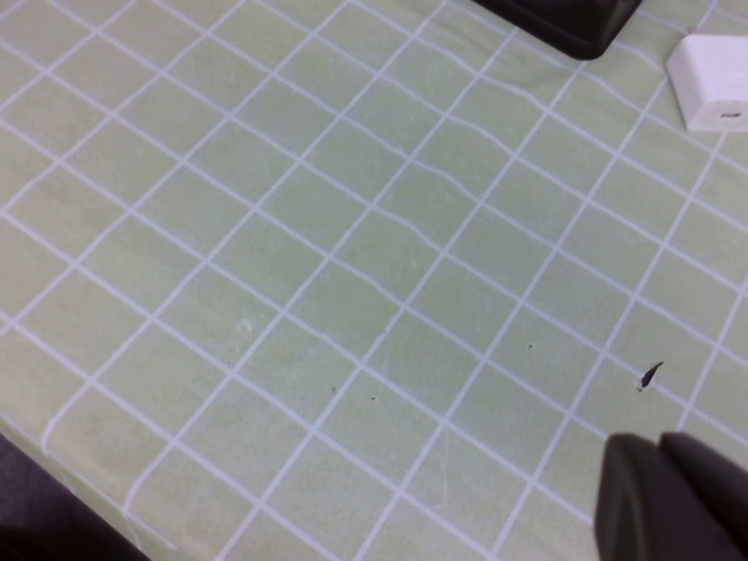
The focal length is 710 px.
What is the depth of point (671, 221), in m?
0.412
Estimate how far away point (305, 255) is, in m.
0.370
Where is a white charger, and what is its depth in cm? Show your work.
Position in the image: (707, 64)
Edges: (707, 34), (707, 130)
Size in the image = 130 − 34 = 96 px
Physical size ≈ 6.0 cm
Distance from the camera = focal length × physical size ÷ size in the image = 710 × 6.0 ÷ 96 = 44.4 cm
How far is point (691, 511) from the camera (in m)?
0.090
